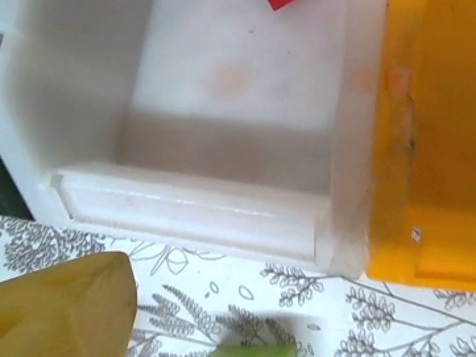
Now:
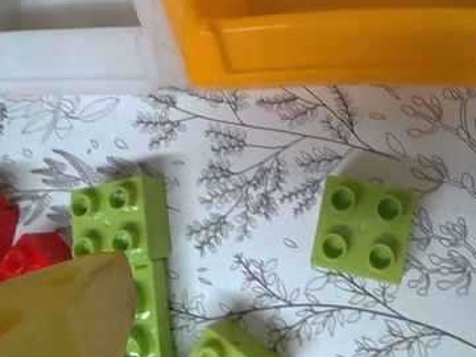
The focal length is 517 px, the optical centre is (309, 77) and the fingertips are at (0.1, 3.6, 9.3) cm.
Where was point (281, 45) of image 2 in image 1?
out of view
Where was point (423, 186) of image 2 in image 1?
out of view
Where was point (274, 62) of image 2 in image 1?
[464, 268]
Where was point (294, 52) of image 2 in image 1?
out of view
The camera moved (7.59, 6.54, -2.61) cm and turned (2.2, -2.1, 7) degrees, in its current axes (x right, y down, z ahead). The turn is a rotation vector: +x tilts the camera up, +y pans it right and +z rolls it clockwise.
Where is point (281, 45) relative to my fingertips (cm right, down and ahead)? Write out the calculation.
Same point in image 1: out of view, so can't triangulate
Depth by eye ≈ 17.6 cm
Right of the camera = (x - centre x) * depth / focal length = (281 - 309) * 17.6 / 517 = -1.0 cm
Down from the camera = (y - centre y) * depth / focal length = (45 - 77) * 17.6 / 517 = -1.1 cm
Offset = (right, down, depth) - fingertips = (-1.0, -1.1, 17.6) - (0.1, 3.6, 9.3) = (-1.1, -4.7, 8.3) cm
Between the fingers? no
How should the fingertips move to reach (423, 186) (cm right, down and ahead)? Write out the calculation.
Same point in image 1: out of view, so can't triangulate
Depth by eye ≈ 19.4 cm
Right of the camera = (x - centre x) * depth / focal length = (423 - 309) * 19.4 / 517 = 4.3 cm
Down from the camera = (y - centre y) * depth / focal length = (186 - 77) * 19.4 / 517 = 4.1 cm
Offset = (right, down, depth) - fingertips = (4.3, 4.1, 19.4) - (0.1, 3.6, 9.3) = (4.2, 0.5, 10.1) cm
Between the fingers? no
